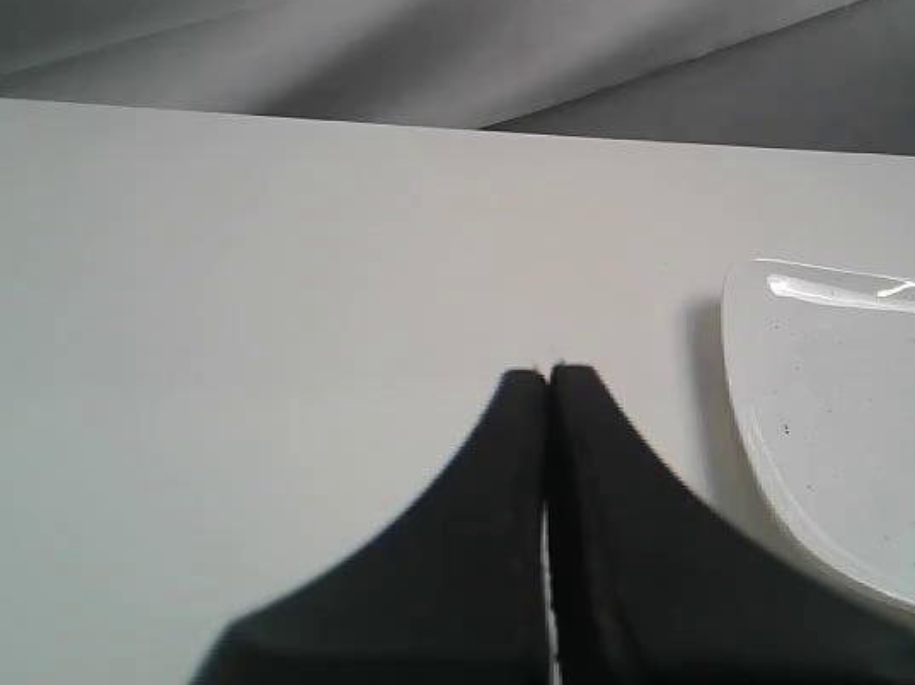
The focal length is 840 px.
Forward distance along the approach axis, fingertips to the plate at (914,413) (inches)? 10.1
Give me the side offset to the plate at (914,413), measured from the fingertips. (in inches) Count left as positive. -7.1
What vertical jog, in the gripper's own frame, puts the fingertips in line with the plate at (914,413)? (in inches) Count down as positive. 6.0
